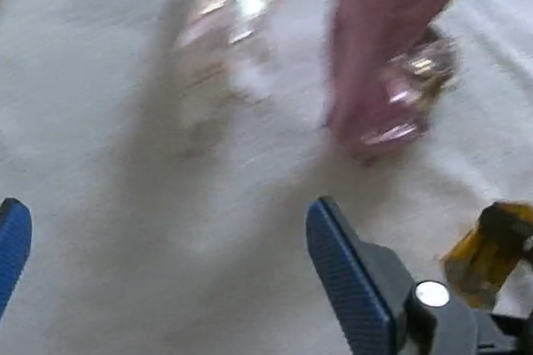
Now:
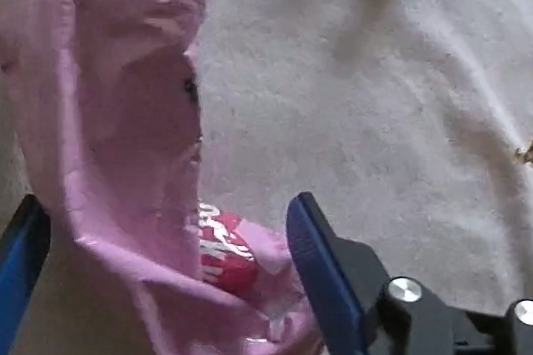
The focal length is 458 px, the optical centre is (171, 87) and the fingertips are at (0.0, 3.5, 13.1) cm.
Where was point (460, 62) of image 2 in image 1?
[473, 188]
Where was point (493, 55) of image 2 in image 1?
[501, 175]
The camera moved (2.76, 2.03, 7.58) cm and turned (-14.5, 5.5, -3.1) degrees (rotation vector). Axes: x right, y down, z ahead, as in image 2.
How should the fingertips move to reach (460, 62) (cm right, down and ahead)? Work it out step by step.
In image 1: (473, 188)
Lens distortion: too large to triangulate
Estimated depth: about 17.3 cm
Right of the camera: about 12.8 cm
Down from the camera: about -1.1 cm
From the fingertips = (right, down, depth) - fingertips = (12.8, -1.1, 17.3) - (0.0, 3.5, 13.1) = (12.8, -4.6, 4.2) cm
Between the fingers? no
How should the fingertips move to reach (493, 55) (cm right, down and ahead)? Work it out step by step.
In image 1: (501, 175)
Lens distortion: too large to triangulate
Estimated depth: about 18.1 cm
Right of the camera: about 15.6 cm
Down from the camera: about -1.5 cm
From the fingertips = (right, down, depth) - fingertips = (15.6, -1.5, 18.1) - (0.0, 3.5, 13.1) = (15.6, -5.0, 5.0) cm
Between the fingers? no
